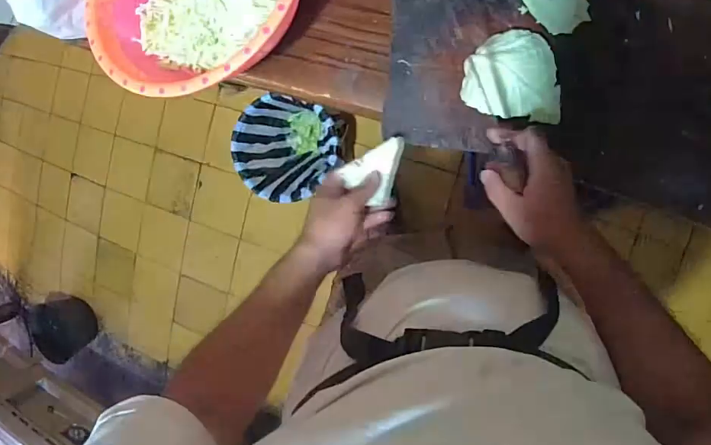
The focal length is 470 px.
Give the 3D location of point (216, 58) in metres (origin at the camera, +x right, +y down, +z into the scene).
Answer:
(-0.188, -0.218, 0.584)

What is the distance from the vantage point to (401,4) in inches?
22.99

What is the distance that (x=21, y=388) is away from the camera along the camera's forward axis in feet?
3.88

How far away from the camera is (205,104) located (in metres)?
1.53

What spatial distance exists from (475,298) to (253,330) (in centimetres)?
21.2

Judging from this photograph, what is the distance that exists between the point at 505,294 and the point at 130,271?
1.72 metres

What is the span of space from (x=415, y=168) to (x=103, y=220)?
1259 millimetres

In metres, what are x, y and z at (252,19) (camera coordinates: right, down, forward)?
(-0.134, -0.263, 0.559)

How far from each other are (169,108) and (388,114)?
4.044 feet

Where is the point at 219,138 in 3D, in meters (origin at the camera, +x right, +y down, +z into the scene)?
(-0.465, -0.282, 1.539)

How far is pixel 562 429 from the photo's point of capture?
223mm

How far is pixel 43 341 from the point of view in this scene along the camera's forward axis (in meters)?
1.78

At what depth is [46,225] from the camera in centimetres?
181.6

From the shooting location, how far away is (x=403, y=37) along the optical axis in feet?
1.94

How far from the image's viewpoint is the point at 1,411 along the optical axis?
104.7 centimetres

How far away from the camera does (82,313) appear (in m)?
1.86

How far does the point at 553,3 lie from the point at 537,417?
0.53 metres
